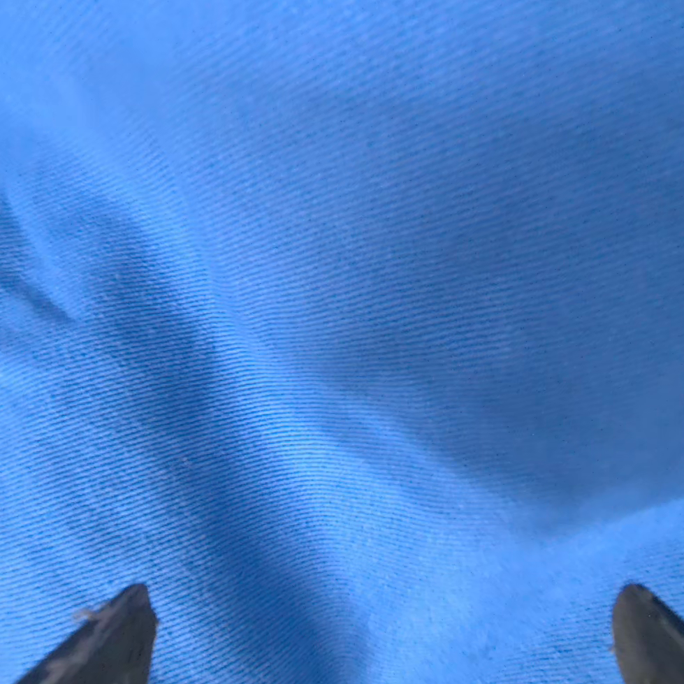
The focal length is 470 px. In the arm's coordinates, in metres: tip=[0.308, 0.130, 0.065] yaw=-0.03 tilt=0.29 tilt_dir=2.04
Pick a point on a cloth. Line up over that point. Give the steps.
Cloth: at (93, 254)
Going straight down, the gripper lands at: (405, 502)
Gap right in the image ≈ -0.080 m
Gap up in the image ≈ 0.065 m
Image right, in the arm's axes = (cos(yaw), sin(yaw)) = (cos(-0.03), sin(-0.03)) = (1.000, -0.030)
Image up, in the arm's axes = (-sin(yaw), cos(yaw)) = (0.030, 1.000)
Move = gap right × image right + gap up × image up = -0.080 × (1.000, -0.030) + 0.065 × (0.030, 1.000) = (-0.078, 0.067) m
New position = tip + move = (0.308, 0.130) + (-0.078, 0.067) = (0.230, 0.197) m
Distance to move = √((-0.078)² + 0.067²) = 0.103 m
Lined up before moving (within 0.02 m)? 0.103 ≥ 0.02, so no
